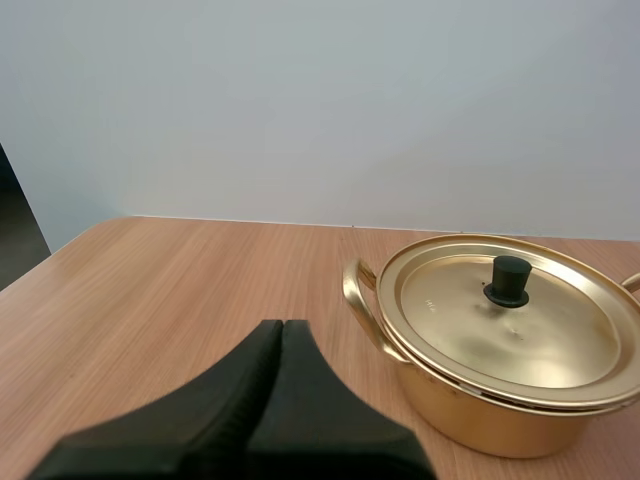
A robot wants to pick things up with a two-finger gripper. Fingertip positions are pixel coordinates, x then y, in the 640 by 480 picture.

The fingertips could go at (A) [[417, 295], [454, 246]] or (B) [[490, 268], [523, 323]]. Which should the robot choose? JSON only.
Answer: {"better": "B", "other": "misses"}

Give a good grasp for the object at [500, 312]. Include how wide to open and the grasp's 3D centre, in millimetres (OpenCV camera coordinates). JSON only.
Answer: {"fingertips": [[466, 264], [559, 327]], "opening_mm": 74, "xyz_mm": [117, 35, 252]}

